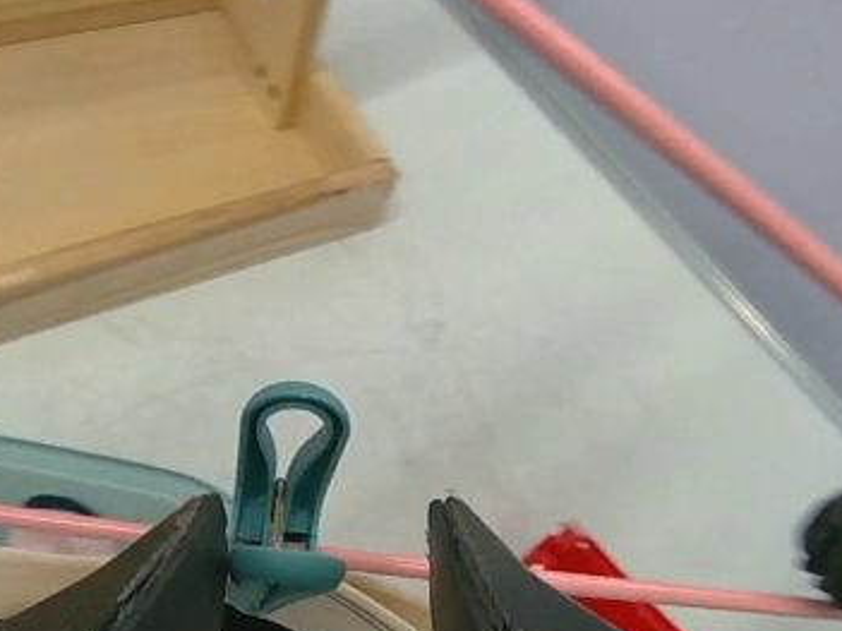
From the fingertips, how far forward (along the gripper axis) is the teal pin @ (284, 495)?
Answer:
1.1 cm
